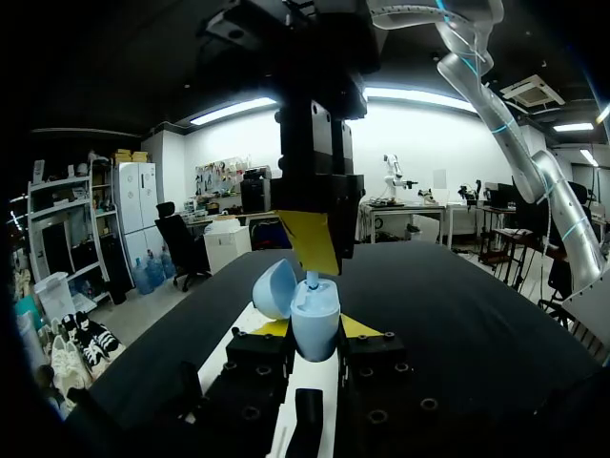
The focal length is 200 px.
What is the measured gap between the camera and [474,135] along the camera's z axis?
97.83 inches

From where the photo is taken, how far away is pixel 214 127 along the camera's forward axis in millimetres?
2937

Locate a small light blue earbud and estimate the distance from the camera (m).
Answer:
[313, 279], 0.109 m

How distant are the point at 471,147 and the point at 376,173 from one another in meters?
1.98

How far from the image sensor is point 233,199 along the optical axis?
10.288 feet

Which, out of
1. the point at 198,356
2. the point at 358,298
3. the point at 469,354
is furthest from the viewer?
the point at 358,298

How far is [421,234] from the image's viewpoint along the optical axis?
2.69 metres

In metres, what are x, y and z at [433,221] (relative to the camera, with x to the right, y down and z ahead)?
(1.561, -0.253, 2.432)

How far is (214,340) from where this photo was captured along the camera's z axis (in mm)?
241

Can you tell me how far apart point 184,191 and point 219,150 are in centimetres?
106.9

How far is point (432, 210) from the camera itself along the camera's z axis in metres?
2.15

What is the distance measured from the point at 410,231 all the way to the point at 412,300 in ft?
9.33

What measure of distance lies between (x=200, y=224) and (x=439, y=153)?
3981mm

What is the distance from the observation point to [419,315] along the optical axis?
0.27 m

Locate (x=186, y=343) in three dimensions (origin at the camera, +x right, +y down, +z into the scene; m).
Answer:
(-0.198, 0.155, 0.223)

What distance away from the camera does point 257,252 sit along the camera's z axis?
27.33 inches

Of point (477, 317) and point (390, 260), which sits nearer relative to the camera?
point (477, 317)

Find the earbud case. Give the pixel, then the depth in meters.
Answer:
(315, 322), 0.093 meters

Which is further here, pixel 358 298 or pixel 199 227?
pixel 199 227
